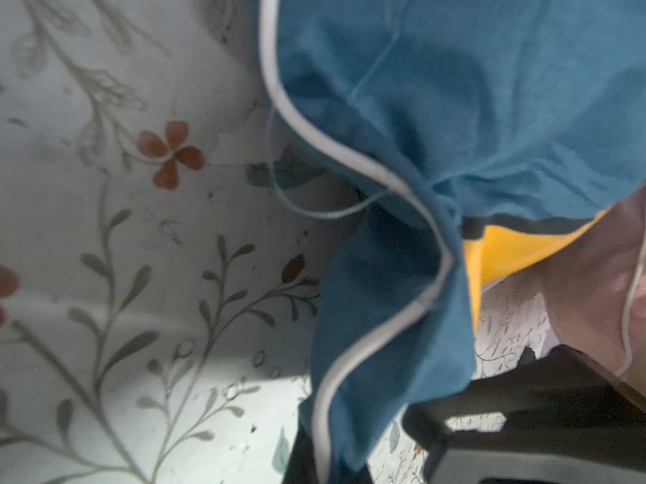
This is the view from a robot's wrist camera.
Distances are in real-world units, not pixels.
Estimate the distance that separates pixel 550,143 and pixel 546,411. 11.1 centimetres
I'm checking: pixel 263,332 further than 21 centimetres from the camera? (Y/N) N
Depth estimate for pixel 482,164, please. 7.1 centimetres
Looking at this photo, what's the depth of pixel 550,143? 7.6 centimetres
Tell me how far into the scene pixel 226,151 sits, measured from the camera. 9.0 centimetres
What is the distance between the camera and pixel 546,411? 13.7 centimetres
i need the depth for pixel 142,334 9.0 centimetres
